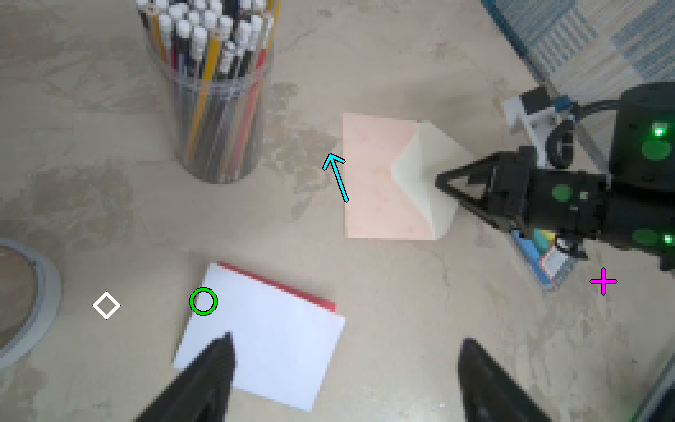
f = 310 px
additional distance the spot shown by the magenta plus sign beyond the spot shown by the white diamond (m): 0.177
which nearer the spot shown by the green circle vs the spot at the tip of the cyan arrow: spot shown by the green circle
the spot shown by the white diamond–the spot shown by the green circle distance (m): 0.079
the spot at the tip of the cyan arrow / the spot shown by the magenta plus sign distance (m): 0.430
